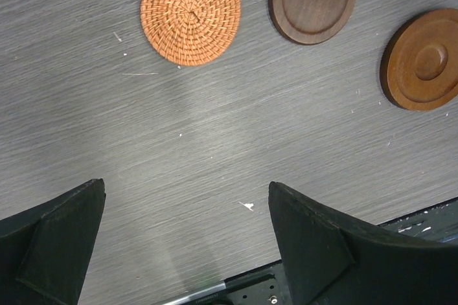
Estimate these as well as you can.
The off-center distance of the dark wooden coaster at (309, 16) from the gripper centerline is 0.12 metres to the right.
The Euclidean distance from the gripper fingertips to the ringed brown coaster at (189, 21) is 0.19 metres.
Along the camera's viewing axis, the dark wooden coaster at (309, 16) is 0.28 metres out.
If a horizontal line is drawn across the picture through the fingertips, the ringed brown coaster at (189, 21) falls above it.
